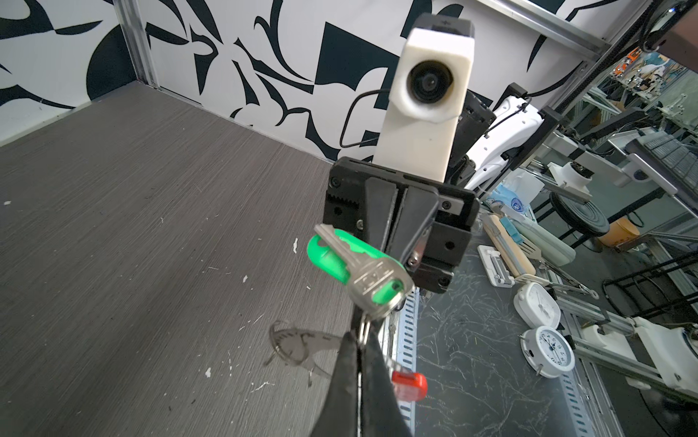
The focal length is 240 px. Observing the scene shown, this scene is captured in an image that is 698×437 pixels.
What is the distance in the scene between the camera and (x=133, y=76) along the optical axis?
2.218 ft

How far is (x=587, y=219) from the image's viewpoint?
1.301 metres

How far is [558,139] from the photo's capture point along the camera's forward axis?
0.577m

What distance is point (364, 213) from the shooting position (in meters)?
0.132

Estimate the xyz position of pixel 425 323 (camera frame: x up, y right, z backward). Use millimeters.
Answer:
(-217, 135, -492)

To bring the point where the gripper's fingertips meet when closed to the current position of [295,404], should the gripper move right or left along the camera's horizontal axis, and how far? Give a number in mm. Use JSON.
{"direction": "left", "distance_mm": 91}

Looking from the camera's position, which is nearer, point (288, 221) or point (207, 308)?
point (207, 308)

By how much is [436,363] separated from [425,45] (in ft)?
1.618

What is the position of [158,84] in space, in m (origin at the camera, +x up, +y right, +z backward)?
(0.342, -0.592, -0.719)

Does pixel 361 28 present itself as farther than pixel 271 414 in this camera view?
Yes

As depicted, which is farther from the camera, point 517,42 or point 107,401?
point 517,42

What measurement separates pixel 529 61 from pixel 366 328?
2.125 ft

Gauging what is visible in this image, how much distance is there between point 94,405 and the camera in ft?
0.974

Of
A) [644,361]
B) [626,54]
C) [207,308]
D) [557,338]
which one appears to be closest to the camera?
[207,308]

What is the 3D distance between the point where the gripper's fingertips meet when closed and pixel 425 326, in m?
0.452

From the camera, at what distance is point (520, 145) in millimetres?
375

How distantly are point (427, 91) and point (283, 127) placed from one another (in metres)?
0.693

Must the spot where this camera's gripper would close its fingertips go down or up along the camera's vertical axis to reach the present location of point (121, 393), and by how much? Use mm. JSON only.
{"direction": "down", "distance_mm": 168}

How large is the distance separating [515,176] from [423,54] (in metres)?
0.814

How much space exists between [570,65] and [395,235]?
2.098 ft

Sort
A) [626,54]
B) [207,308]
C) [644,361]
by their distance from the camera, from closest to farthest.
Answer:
[207,308]
[626,54]
[644,361]

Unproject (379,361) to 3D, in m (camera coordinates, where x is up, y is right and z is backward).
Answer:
(-0.045, 0.007, -0.077)

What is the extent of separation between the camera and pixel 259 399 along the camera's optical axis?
34.7 centimetres

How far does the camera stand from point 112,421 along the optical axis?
29.3 centimetres

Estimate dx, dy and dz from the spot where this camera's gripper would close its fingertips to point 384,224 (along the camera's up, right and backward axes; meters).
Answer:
(0.044, 0.014, -0.033)

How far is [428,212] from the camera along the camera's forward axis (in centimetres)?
13.4

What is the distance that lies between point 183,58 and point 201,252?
541mm
